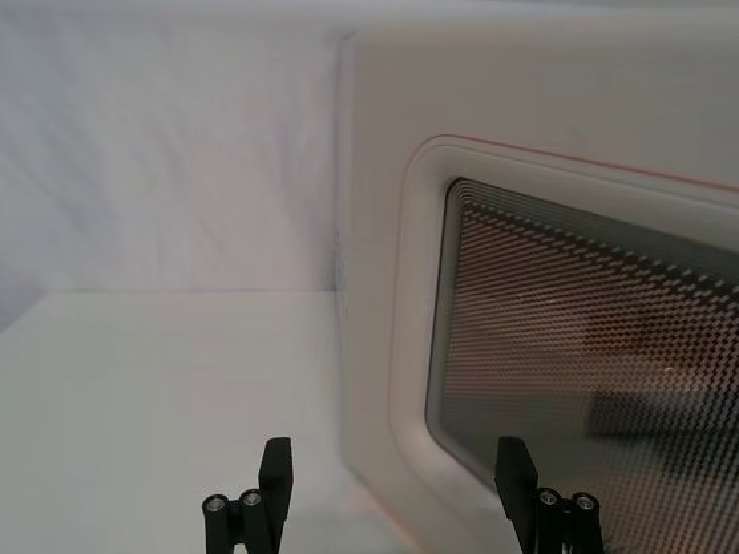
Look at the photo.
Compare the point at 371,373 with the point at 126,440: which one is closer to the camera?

the point at 371,373

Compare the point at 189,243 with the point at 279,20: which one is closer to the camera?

the point at 279,20

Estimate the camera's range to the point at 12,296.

0.530 m

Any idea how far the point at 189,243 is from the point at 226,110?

0.139 m

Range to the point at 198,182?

0.511 m

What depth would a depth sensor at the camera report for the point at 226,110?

0.487 m

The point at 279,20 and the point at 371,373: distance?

0.345 m

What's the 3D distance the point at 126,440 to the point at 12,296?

0.290 m

